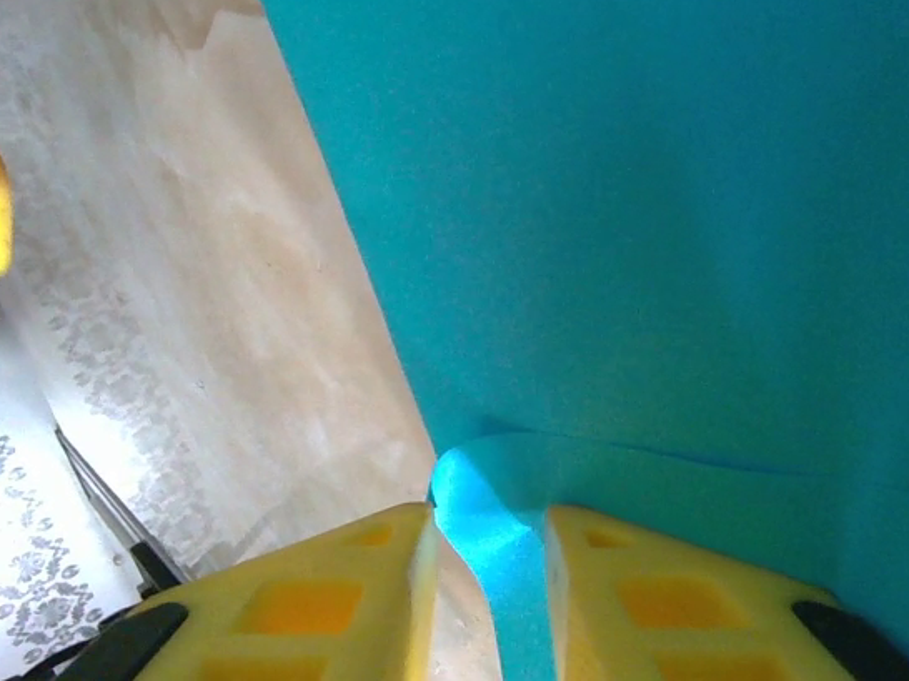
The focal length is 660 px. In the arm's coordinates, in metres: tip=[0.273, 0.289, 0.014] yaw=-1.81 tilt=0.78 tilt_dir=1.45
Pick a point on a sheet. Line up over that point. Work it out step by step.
Sheet: pixel (660, 183)
Going straight down, the gripper lands at: (499, 535)
Gap right in the image ≈ 0.015 m
Gap up in the image ≈ 0.056 m
Image right, in the arm's axes = (cos(yaw), sin(yaw)) = (cos(-1.81), sin(-1.81)) = (-0.237, -0.972)
Image up, in the arm's axes = (-sin(yaw), cos(yaw)) = (0.972, -0.237)
Move = gap right · image right + gap up · image up = 0.015 · (-0.237, -0.972) + 0.056 · (0.972, -0.237) = (0.051, -0.028) m
Target = tip + move = (0.273, 0.289) + (0.051, -0.028) = (0.324, 0.261) m
Length of the move = √(0.051² + (-0.028)²) = 0.058 m
Already lined up (within 0.02 m)? 0.058 ≥ 0.02, so no
